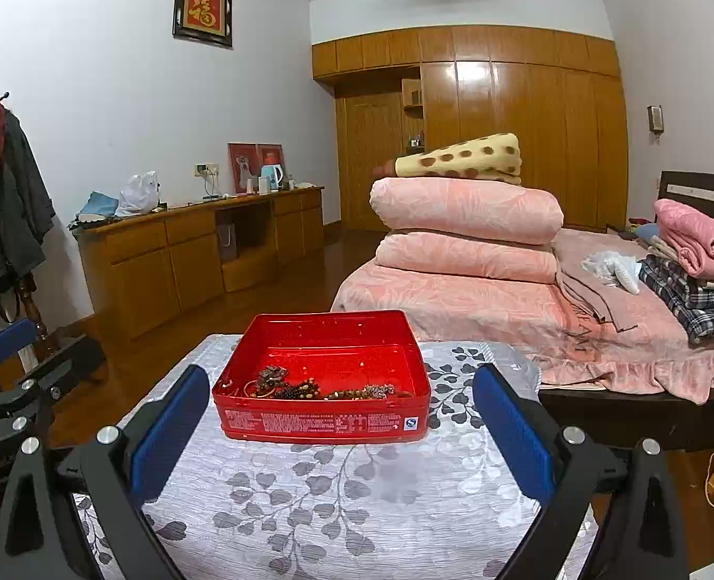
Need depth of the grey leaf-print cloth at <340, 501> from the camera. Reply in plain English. The grey leaf-print cloth at <340, 501> appears at a camera distance of 10.5 inches.
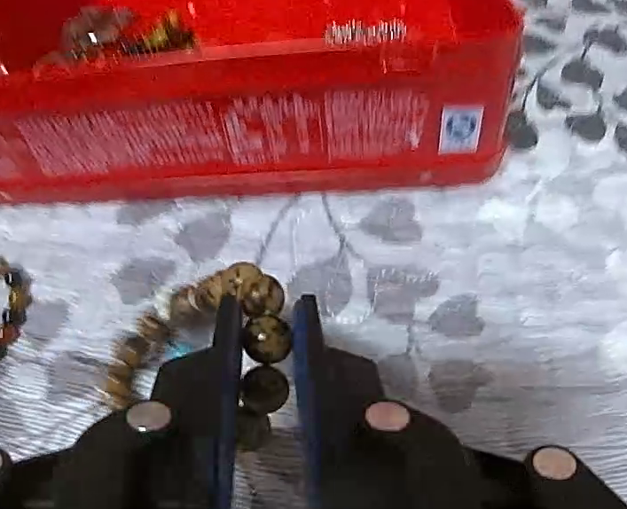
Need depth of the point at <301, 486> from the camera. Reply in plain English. The point at <301, 486> appears at a camera distance of 5.9 inches.
